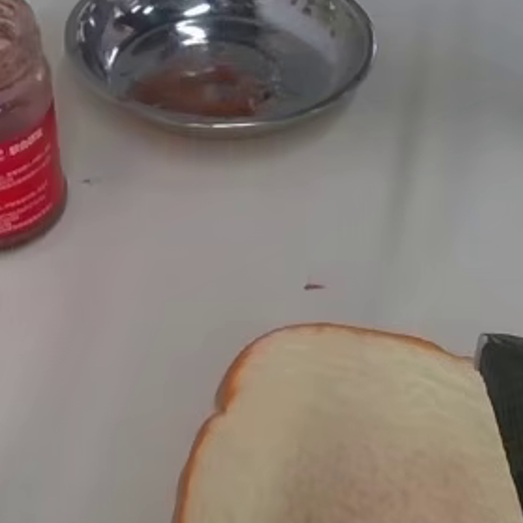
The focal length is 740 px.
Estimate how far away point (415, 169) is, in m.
0.304
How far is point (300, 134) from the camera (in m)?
0.319
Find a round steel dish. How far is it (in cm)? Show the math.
Location: (209, 45)
Edge pixels: (66, 46), (373, 46)
Size in pixels = 373 − 66 = 307 px
True size ≈ 13.6 cm
Distance from the camera = focal length × true size / size in pixels = 740 × 13.6 / 307 = 32.8 cm
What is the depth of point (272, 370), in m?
0.225
